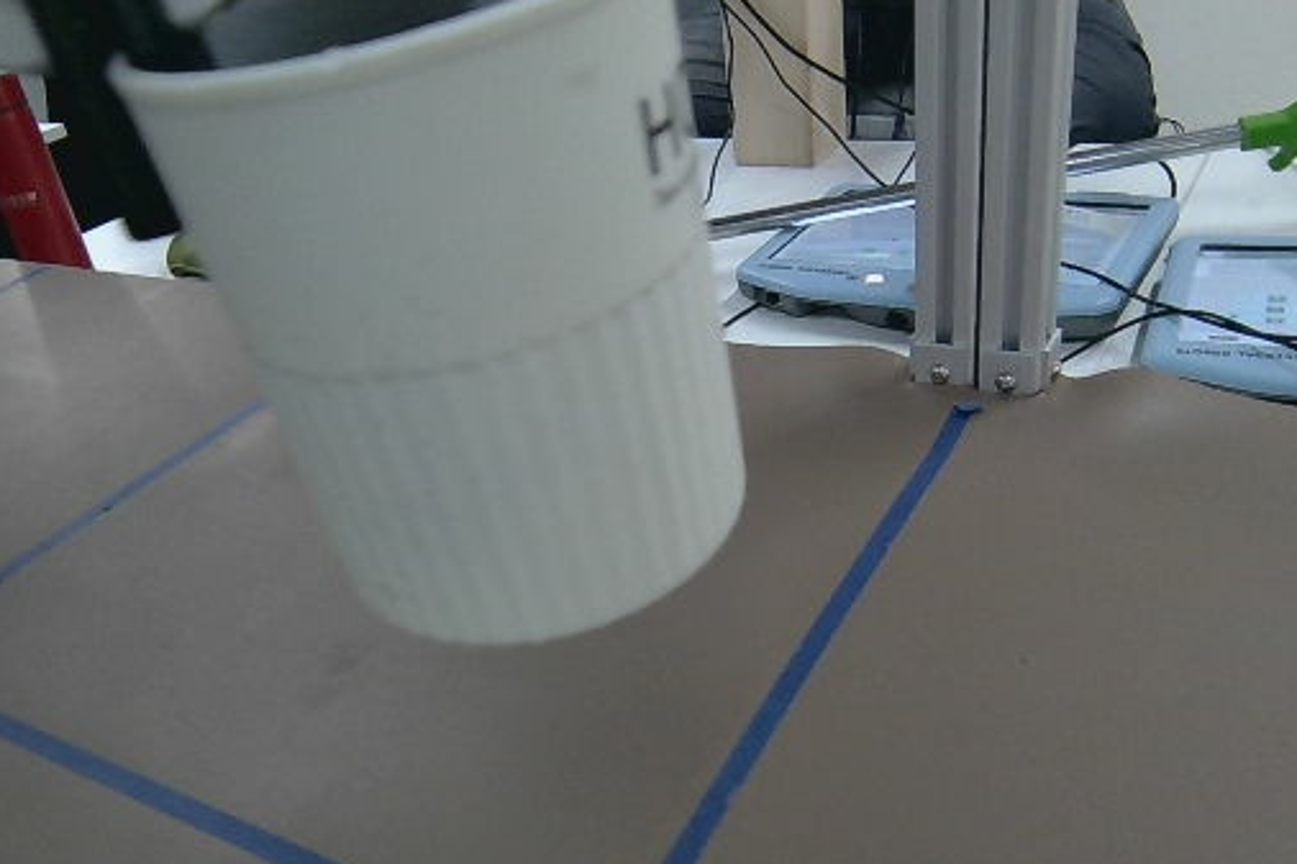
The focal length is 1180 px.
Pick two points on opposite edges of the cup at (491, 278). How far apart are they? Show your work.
Actual span ≈ 7.8 cm
Edge pixels: (264, 387), (697, 181)
Span in pixels = sqrt((697 - 264)^2 + (387 - 181)^2) = 480 px
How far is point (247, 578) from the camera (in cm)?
55.8
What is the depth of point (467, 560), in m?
0.20
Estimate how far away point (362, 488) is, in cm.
20.1
